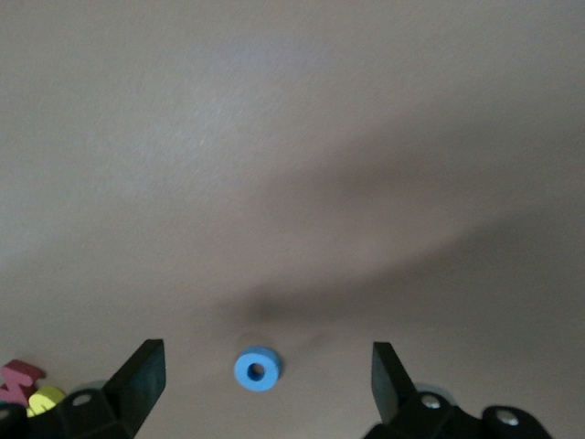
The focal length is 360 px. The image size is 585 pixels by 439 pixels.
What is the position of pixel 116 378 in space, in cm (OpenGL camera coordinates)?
(-6.0, -5.3, -11.8)

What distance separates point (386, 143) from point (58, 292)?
20.7 centimetres

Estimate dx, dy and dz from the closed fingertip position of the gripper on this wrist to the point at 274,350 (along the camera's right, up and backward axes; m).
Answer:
(-0.001, -0.015, -0.040)

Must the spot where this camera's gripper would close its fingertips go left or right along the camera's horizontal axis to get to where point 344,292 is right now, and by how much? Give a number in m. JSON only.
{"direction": "right", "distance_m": 0.038}

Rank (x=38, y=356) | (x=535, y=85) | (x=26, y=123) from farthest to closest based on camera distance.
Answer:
(x=38, y=356)
(x=26, y=123)
(x=535, y=85)

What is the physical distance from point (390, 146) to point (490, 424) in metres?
0.122

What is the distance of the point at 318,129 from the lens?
0.176 m

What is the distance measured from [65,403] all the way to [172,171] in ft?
0.383

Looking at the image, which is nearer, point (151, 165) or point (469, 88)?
point (469, 88)

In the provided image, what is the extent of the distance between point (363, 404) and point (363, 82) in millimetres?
178

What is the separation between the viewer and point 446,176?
0.573 ft

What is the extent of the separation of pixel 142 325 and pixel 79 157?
0.334ft

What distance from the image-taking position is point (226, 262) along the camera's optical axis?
19.6 cm

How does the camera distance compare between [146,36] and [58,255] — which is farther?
[58,255]

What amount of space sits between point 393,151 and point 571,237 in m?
0.099

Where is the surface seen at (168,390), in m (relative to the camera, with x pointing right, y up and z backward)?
(-0.078, -0.105, -0.217)

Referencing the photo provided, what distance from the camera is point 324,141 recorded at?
17.7 centimetres

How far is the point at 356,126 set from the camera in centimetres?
17.4

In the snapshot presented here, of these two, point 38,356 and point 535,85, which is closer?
point 535,85

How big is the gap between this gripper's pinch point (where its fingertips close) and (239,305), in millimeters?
44

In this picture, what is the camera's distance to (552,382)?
0.627ft

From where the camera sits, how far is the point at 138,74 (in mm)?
180

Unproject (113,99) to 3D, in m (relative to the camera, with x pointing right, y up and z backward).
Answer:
(-0.095, 0.064, -0.183)

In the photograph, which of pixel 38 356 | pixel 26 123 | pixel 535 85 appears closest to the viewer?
pixel 535 85

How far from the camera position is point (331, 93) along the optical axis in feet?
0.565

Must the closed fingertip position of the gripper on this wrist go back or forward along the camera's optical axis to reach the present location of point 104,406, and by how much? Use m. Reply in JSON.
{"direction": "back", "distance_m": 0.060}

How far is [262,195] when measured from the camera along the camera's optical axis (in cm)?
18.6
